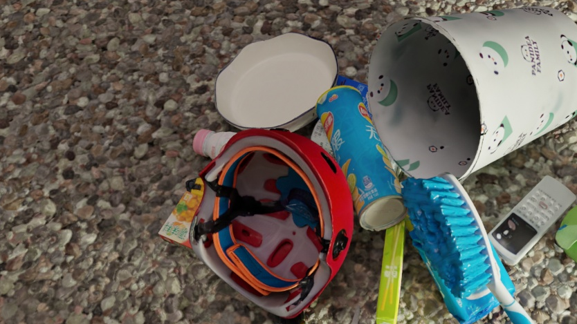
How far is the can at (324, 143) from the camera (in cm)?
96.5
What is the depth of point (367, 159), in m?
0.833
